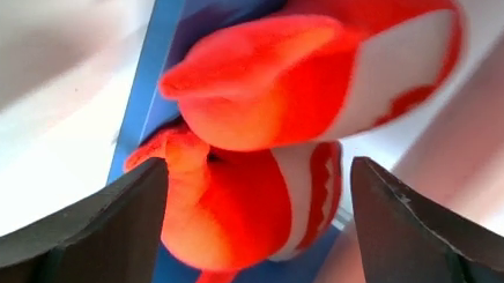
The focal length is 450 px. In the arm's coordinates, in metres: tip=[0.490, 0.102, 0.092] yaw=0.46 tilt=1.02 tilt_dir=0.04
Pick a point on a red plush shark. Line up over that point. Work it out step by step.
Red plush shark: pixel (304, 77)
Spot straight below the gripper: (92, 54)
Offset right in the image ~ 0.048 m
Offset up in the image ~ -0.032 m
Image right, in the arm's axes = (cos(yaw), sin(yaw)) = (cos(0.46), sin(0.46)) = (0.896, 0.444)
Image up, in the arm's axes = (-sin(yaw), cos(yaw)) = (-0.444, 0.896)
Move = offset right * image right + offset up * image up = 0.048 * (0.896, 0.444) + (-0.032) * (-0.444, 0.896) = (0.057, -0.007) m
Target = tip + move = (0.490, 0.102) + (0.057, -0.007) = (0.547, 0.095) m
Distance to move = sqrt(0.057**2 + (-0.007)**2) = 0.057 m
Lined up already (within 0.02 m)? 0.057 >= 0.02, so no
